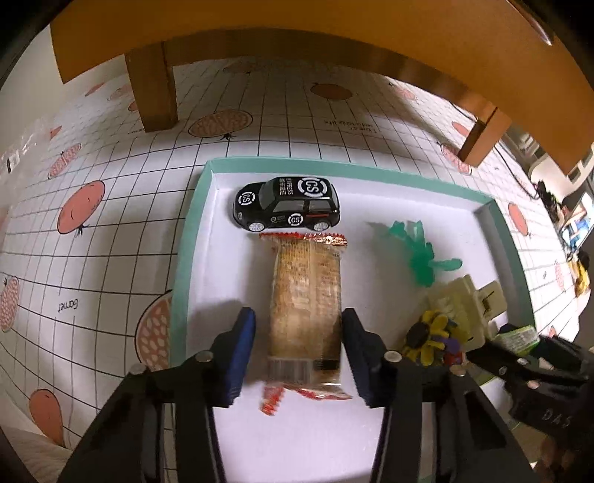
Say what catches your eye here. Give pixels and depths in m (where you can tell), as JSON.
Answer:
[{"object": "black toy car", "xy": [288, 203], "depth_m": 0.142}, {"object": "cracker packet", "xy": [306, 294], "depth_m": 0.116}, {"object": "cream clip", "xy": [464, 308]}]

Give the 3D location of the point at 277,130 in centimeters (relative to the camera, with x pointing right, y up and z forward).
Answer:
(-2.0, 13.0, 21.5)

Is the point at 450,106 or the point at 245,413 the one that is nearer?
the point at 245,413

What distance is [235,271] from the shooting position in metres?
0.14

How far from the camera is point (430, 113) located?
29.3cm

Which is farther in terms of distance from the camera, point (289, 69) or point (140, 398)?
point (289, 69)

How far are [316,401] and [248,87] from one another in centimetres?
36.8

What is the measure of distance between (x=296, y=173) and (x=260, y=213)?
0.04 meters

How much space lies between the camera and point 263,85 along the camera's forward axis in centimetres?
26.7

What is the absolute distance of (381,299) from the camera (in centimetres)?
14.4

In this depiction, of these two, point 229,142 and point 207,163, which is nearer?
point 207,163

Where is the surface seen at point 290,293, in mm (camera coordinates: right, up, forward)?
(-3, -20, 115)

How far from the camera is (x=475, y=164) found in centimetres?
23.7

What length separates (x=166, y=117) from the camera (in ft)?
0.64

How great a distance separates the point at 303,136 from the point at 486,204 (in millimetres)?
218

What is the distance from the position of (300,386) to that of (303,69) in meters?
0.45

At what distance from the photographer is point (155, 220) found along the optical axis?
15.7 cm

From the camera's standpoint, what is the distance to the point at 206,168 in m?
0.15
